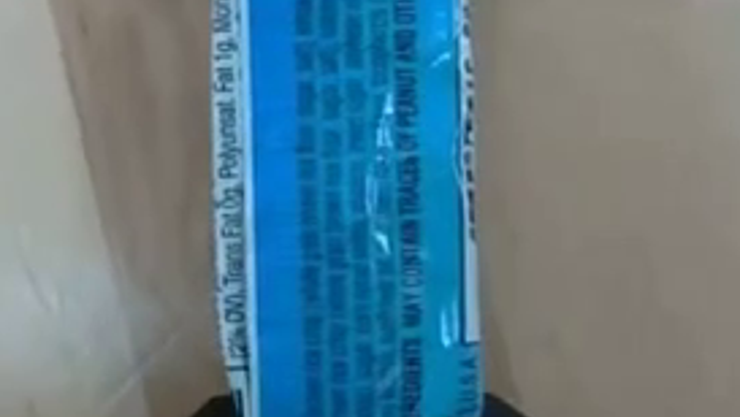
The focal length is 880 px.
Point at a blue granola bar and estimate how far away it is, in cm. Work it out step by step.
Position in the image: (348, 199)
Edges: (215, 260), (475, 253)
Apparent size = sqrt((475 - 215)^2 + (260 - 253)^2) = 260 px
Physical size ≈ 2.9 cm
Distance = focal length * physical size / apparent size = 880 * 2.9 / 260 = 9.8 cm
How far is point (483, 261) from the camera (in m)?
0.11
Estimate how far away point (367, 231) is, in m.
0.10
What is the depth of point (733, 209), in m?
0.11
